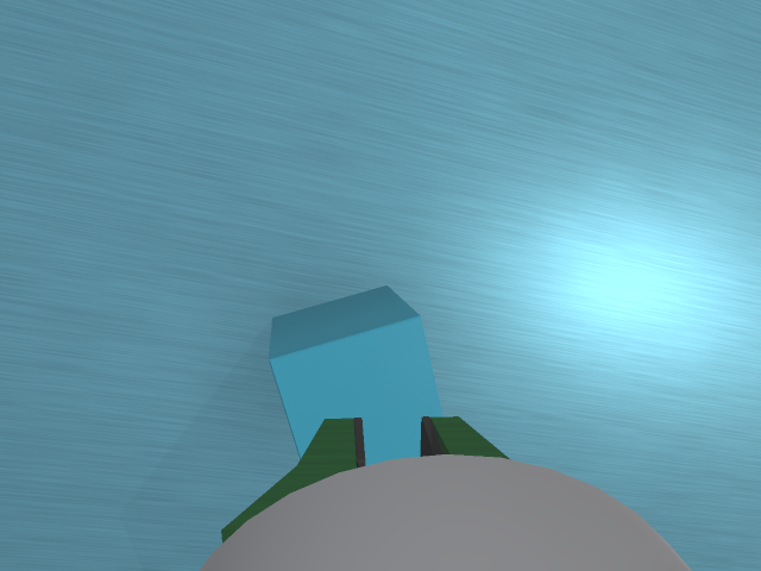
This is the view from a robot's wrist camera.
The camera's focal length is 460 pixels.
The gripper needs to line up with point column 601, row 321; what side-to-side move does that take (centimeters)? Right by 9 cm
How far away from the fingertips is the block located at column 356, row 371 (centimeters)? Approx. 3 cm
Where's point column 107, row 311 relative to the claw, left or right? Left
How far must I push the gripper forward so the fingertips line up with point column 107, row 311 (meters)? Approx. 0.06 m
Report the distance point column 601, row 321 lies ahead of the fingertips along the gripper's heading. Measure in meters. Approx. 0.08 m
